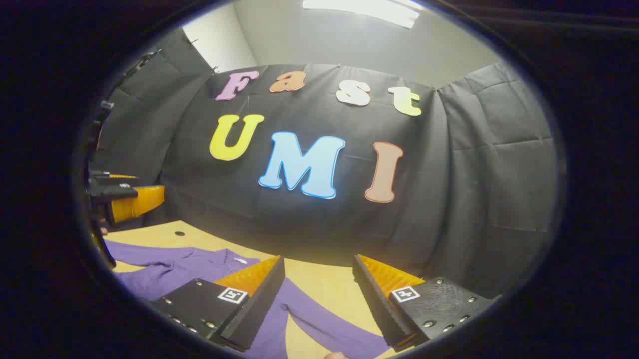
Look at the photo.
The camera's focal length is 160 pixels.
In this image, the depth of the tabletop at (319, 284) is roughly 46 centimeters.
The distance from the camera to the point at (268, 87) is 77 centimeters.
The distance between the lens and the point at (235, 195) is 67 centimeters.
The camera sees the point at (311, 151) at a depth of 68 centimeters.
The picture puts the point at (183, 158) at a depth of 69 centimeters.
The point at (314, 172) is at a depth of 66 centimeters.
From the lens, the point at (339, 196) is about 67 centimeters away.
